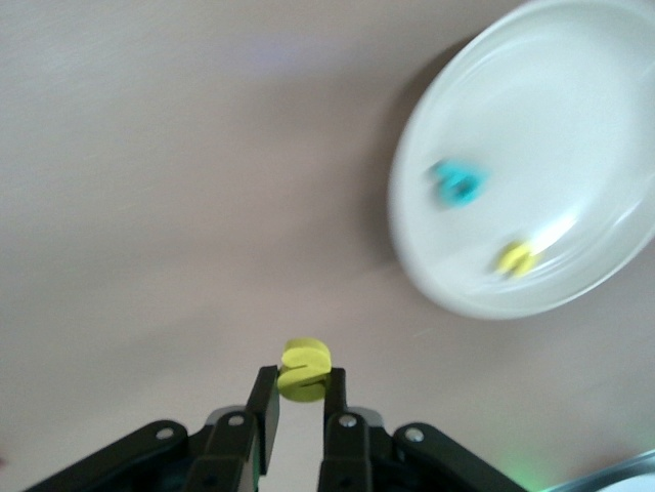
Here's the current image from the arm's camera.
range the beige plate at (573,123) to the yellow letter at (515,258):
9.5 centimeters.
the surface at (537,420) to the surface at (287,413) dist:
24.3 centimeters.
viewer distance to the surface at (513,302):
29.0 centimeters.
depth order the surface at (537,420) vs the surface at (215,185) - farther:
The surface at (537,420).
